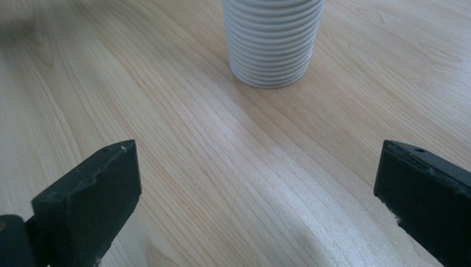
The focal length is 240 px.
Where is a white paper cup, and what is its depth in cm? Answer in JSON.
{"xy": [272, 26], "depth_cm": 15.3}
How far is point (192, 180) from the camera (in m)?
0.169
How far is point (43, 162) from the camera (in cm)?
18.6
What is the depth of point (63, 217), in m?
0.055
